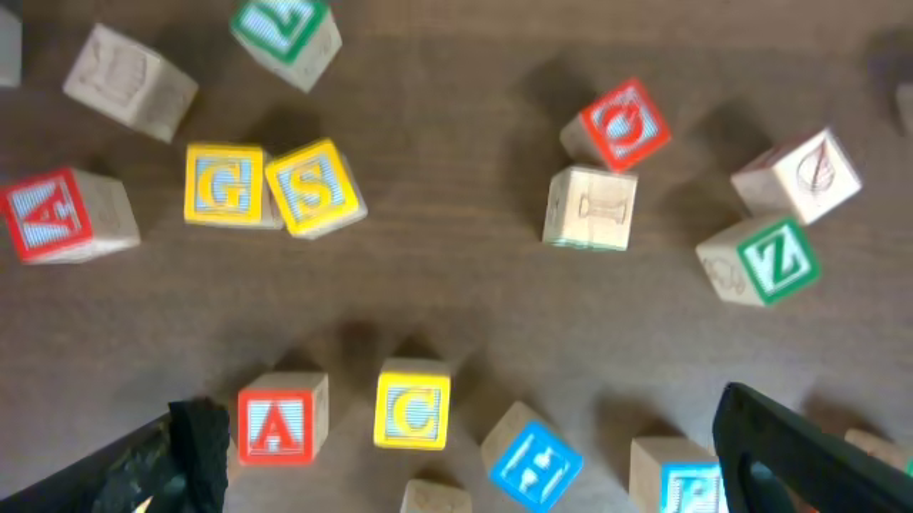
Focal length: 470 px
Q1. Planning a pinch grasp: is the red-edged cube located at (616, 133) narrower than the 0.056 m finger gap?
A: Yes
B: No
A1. A

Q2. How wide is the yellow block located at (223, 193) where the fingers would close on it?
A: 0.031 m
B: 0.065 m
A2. A

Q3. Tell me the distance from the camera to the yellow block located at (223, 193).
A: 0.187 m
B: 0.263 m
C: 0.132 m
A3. A

